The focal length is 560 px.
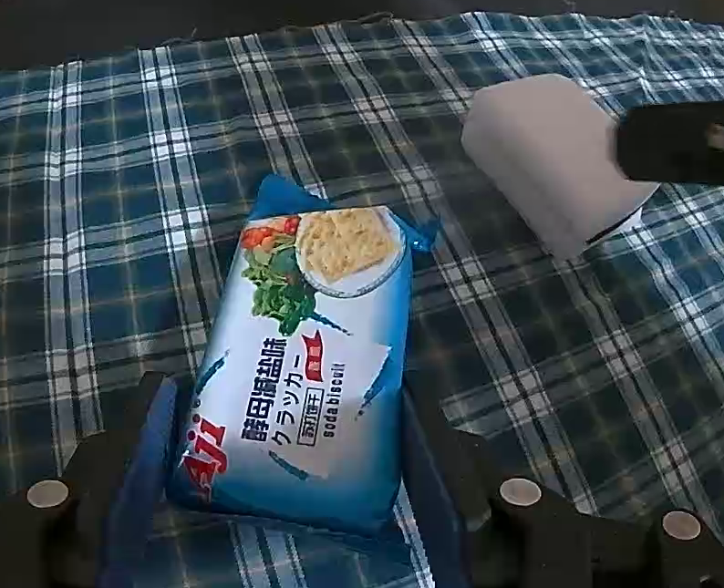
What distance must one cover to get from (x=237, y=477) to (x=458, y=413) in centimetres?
6.6

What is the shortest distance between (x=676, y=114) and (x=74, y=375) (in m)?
0.161

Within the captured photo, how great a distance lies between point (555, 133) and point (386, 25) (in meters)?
0.113

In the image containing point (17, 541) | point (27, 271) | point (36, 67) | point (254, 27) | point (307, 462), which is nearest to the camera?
point (17, 541)

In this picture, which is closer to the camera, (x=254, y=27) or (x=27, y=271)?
(x=27, y=271)

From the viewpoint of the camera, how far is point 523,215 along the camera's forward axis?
0.181 meters

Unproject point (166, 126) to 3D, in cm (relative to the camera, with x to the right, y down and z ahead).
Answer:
(-6.9, -6.0, 18.6)

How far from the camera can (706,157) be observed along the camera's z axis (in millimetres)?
103

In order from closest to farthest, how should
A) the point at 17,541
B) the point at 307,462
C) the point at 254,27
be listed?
the point at 17,541 → the point at 307,462 → the point at 254,27

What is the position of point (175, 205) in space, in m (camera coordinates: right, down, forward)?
(-0.058, -0.027, 0.168)

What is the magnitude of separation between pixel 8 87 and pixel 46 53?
2.6cm

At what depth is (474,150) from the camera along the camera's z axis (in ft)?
0.619

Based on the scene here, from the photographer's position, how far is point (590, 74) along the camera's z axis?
0.815 ft

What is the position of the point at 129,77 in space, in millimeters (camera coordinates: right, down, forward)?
(-91, -86, 198)

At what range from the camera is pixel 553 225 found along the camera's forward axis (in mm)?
170

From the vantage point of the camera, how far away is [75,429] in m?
0.125

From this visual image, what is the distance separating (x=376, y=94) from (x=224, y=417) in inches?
5.90

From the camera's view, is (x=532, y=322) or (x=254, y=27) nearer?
(x=532, y=322)

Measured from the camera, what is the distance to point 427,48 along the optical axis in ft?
0.771

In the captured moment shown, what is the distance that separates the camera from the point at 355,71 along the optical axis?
0.715 feet

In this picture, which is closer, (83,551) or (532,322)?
(83,551)

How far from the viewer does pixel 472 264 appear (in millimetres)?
173

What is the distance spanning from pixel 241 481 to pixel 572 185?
0.414ft
